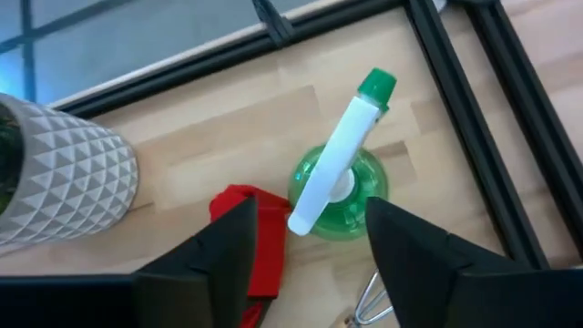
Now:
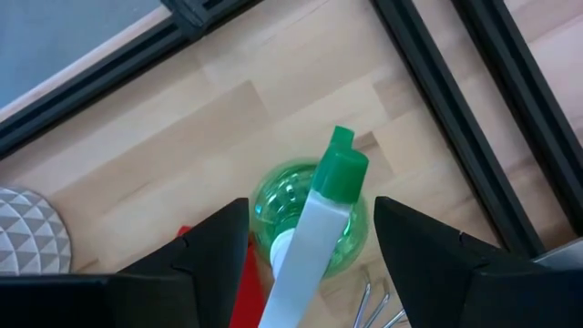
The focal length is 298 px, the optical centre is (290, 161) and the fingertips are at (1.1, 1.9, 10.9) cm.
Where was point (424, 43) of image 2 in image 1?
[457, 75]
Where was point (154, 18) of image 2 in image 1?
[254, 29]
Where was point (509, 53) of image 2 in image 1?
[530, 95]
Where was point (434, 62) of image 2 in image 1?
[464, 90]
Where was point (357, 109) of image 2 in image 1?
[395, 121]
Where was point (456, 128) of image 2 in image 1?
[478, 150]
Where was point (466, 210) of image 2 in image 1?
[480, 223]
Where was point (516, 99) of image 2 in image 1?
[533, 134]
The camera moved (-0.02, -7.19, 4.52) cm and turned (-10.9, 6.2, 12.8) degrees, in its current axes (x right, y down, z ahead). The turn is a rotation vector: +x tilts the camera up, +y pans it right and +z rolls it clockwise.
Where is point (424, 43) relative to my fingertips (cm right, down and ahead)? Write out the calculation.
Match in image 1: (457, 75)
Lens distortion: small
Corrected for the turn = (457, 75) rotated by (10.9, -6.2, -12.8) degrees = (400, -18)
Shift in y = -18 - 43 = -61 px
Pixels from centre = -18 - 161 = -179 px
Depth = (focal length · move down - pixels from centre · move ahead) / shift = (298 · (-7.19) - (-179) · 4.52) / (-61) = (-2142.62 - (-809.08)) / (-61) = -1333.54 / (-61) = 21.9 cm
Right of the camera = (x - centre x) · depth / focal length = (424 - 290) · 21.9 / 298 = 9.8 cm
Down from the camera = (y - centre y) · depth / focal length = (43 - 161) · 21.9 / 298 = -8.7 cm
From the fingertips = (right, down, depth) - fingertips = (9.8, -8.7, 21.9) - (1.1, 1.9, 10.9) = (8.7, -10.6, 11.0) cm
Between the fingers? no
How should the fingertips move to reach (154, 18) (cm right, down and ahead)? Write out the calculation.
Match in image 1: (254, 29)
Lens distortion: small
Corrected for the turn = (254, 29) rotated by (10.9, -6.2, -12.8) degrees = (175, -33)
Shift in y = -33 - 18 = -51 px
Pixels from centre = -33 - 161 = -194 px
Depth = (focal length · move down - pixels from centre · move ahead) / shift = (298 · (-7.19) - (-194) · 4.52) / (-51) = (-2142.62 - (-876.88)) / (-51) = -1265.74 / (-51) = 24.8 cm
Right of the camera ≈ -11.4 cm
Down from the camera ≈ -12.0 cm
From the fingertips = (right, down, depth) - fingertips = (-11.4, -12.0, 24.8) - (1.1, 1.9, 10.9) = (-12.5, -13.9, 13.9) cm
Between the fingers? no
